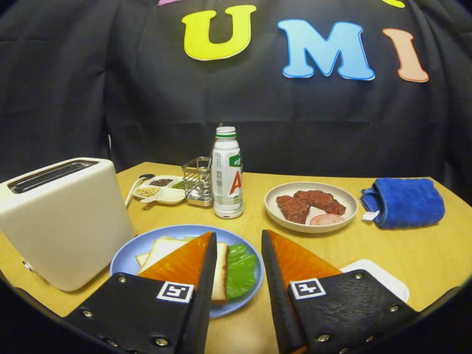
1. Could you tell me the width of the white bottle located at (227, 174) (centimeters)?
Close to 5.9 centimeters.
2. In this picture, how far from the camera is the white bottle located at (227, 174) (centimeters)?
About 37.7 centimeters.
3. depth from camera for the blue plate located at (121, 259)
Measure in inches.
Roughly 8.1 inches.
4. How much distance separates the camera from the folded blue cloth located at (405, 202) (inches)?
The camera is 11.2 inches from the folded blue cloth located at (405, 202).
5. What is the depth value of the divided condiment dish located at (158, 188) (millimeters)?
The camera is 504 millimeters from the divided condiment dish located at (158, 188).
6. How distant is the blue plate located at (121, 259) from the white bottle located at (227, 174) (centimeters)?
Around 25.7 centimeters.
